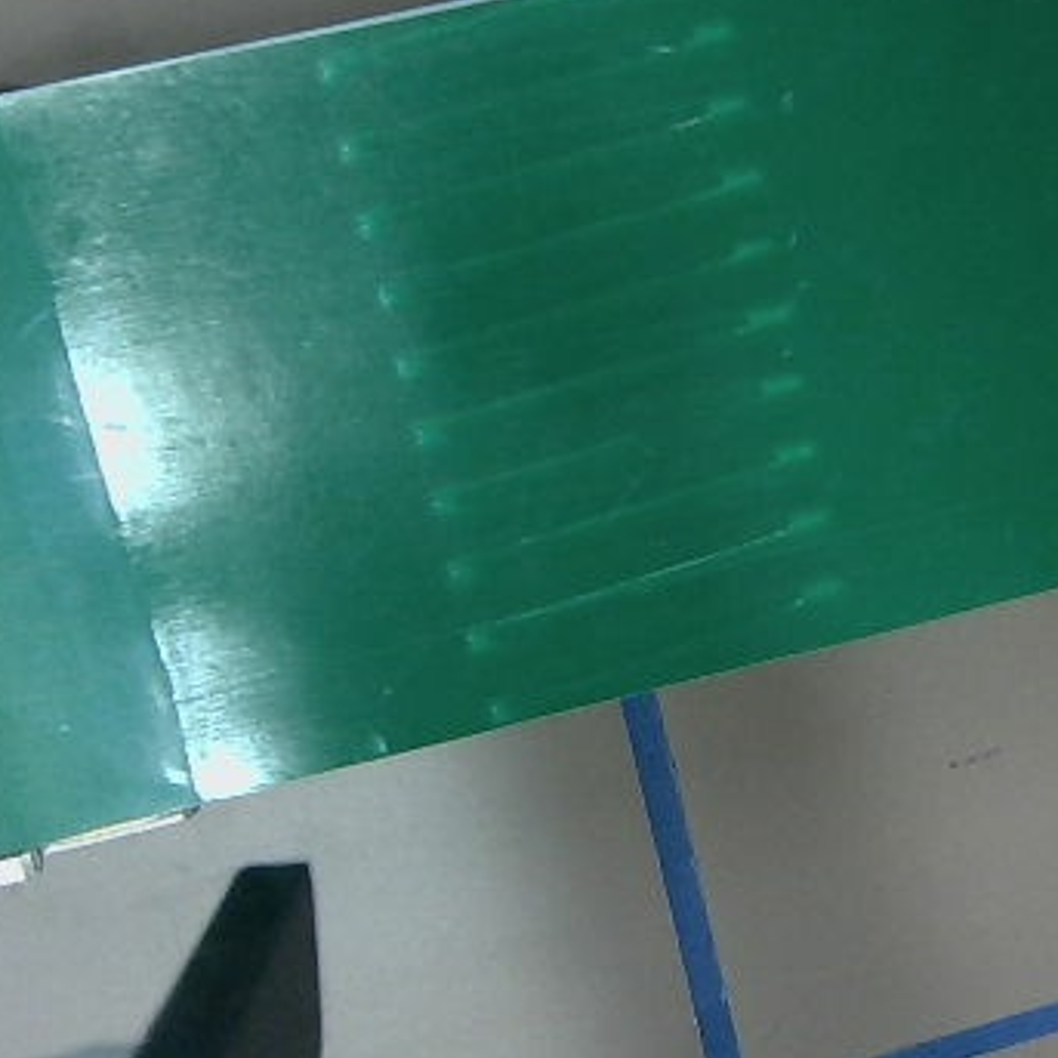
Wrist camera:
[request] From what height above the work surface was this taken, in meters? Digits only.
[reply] 0.361
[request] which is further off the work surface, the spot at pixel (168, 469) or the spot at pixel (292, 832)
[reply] spot at pixel (168, 469)
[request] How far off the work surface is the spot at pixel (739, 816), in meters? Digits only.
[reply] 0.000
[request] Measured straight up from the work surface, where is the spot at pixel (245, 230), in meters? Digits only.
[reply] 0.067
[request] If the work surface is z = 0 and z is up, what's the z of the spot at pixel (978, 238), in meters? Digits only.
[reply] 0.068
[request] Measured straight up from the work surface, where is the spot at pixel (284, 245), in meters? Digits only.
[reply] 0.067
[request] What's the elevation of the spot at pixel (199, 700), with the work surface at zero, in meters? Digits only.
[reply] 0.071
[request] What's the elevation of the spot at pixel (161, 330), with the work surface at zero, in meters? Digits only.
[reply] 0.068
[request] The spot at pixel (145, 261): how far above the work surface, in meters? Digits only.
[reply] 0.068
